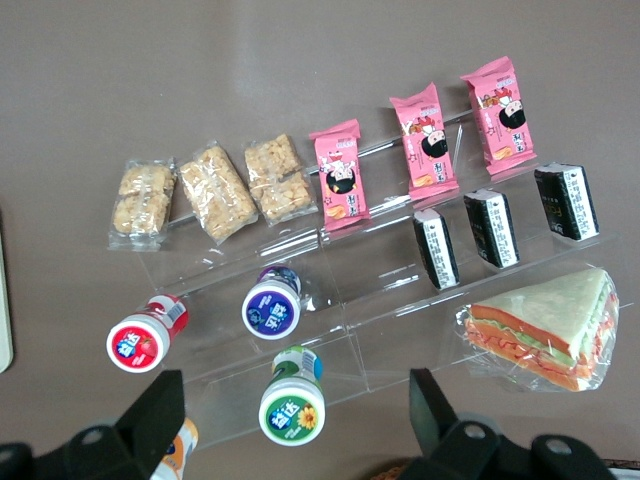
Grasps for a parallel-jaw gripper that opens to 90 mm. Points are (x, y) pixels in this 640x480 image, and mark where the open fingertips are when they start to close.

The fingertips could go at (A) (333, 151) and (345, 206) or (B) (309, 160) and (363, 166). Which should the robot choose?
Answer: B

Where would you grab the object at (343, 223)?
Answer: [[312, 183], [367, 174]]

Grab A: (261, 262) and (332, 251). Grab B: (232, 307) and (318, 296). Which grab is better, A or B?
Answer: B

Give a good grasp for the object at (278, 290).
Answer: [[239, 289], [310, 314]]

